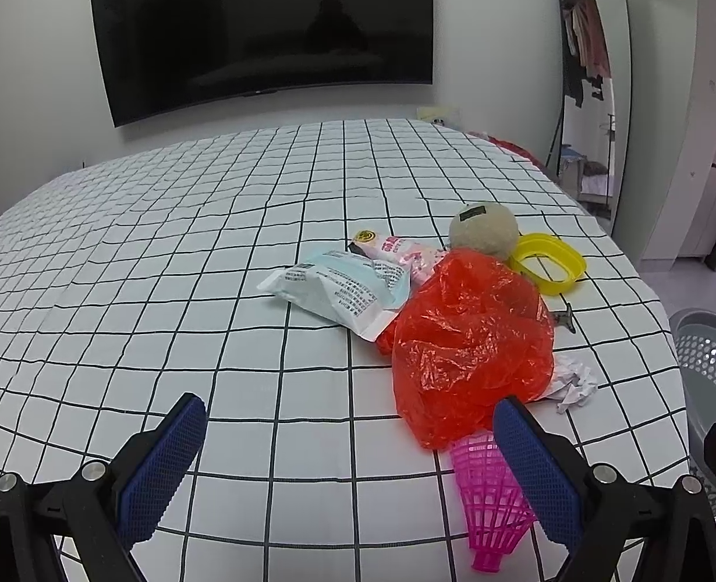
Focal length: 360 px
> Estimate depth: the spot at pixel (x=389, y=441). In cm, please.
19.3 cm
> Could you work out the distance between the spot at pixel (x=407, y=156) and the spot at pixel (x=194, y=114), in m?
1.250 m
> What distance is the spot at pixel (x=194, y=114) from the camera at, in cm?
131.6 cm
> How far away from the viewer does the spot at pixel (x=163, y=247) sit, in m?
0.359 m
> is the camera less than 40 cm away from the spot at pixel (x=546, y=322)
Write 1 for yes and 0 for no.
1
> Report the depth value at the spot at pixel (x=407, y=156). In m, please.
0.533 m
